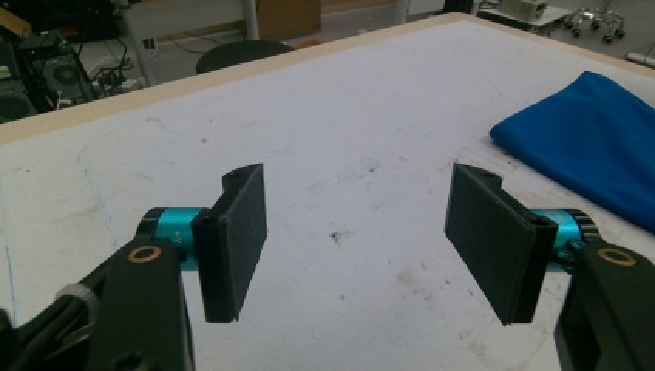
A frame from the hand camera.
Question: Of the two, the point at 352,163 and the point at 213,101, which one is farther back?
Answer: The point at 213,101

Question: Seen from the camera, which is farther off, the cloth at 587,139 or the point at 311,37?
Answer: The point at 311,37

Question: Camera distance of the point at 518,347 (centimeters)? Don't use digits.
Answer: Seventeen centimetres

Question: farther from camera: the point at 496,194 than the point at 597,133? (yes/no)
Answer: No

